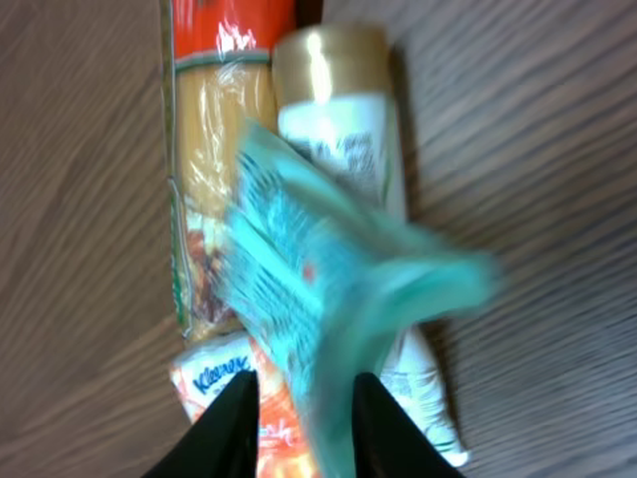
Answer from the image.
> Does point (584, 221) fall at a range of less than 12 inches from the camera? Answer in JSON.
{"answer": true}
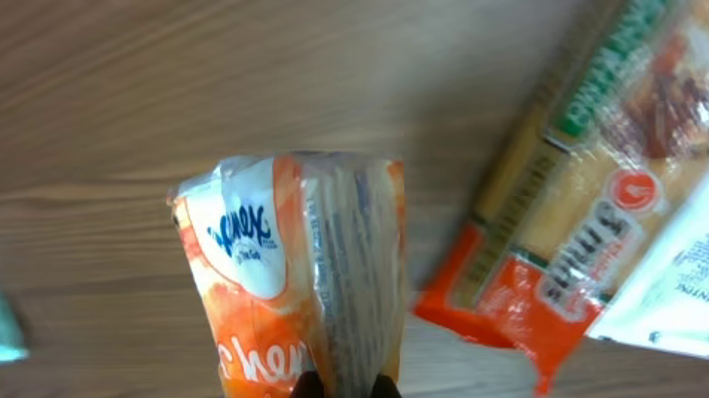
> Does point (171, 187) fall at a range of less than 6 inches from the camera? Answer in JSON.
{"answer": false}
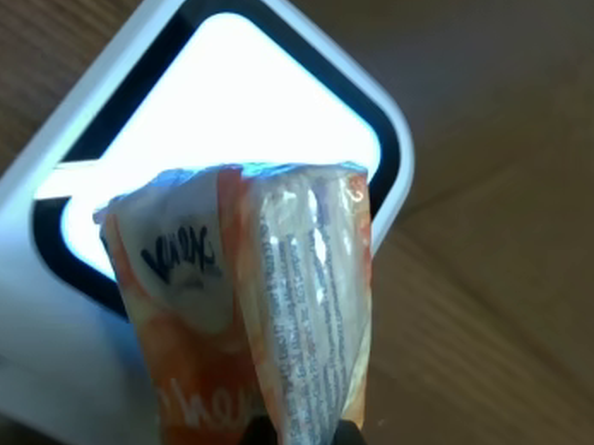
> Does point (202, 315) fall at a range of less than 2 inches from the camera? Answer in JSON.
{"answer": false}
